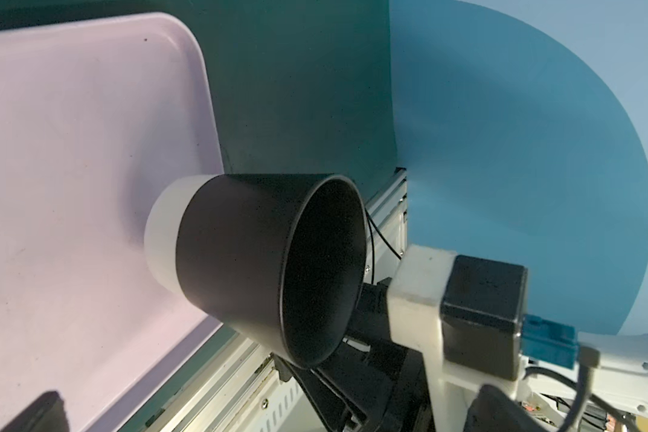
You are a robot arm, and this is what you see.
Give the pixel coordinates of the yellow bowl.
can't see any yellow bowl
